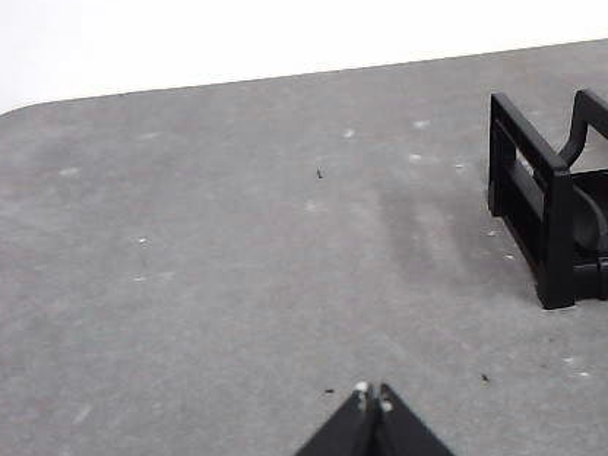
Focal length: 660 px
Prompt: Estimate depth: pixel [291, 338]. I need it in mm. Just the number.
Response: 337

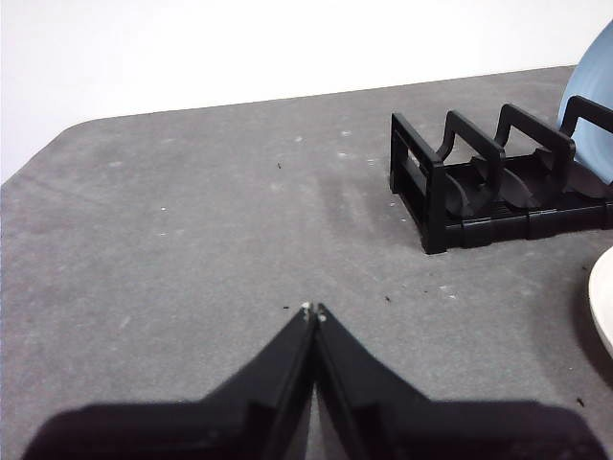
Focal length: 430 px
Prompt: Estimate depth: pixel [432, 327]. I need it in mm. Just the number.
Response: 278

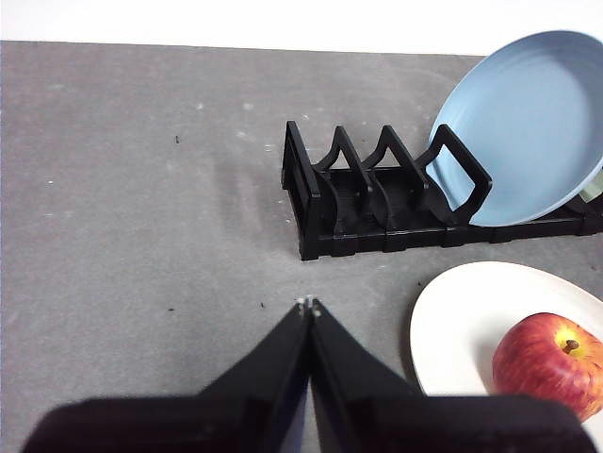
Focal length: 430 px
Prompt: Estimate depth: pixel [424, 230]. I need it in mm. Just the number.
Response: 414

